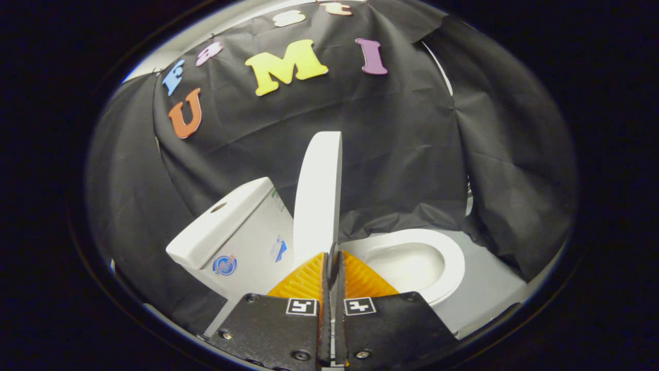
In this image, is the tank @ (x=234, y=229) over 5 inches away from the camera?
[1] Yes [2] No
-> 1
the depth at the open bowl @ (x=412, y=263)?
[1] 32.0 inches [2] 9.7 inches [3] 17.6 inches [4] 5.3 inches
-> 3
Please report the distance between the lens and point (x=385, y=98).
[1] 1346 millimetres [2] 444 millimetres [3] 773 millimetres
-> 3
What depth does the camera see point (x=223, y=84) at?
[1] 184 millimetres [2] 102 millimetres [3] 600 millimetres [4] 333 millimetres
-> 3
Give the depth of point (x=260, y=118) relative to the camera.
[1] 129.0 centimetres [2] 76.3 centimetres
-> 2
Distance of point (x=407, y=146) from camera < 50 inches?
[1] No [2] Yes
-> 2
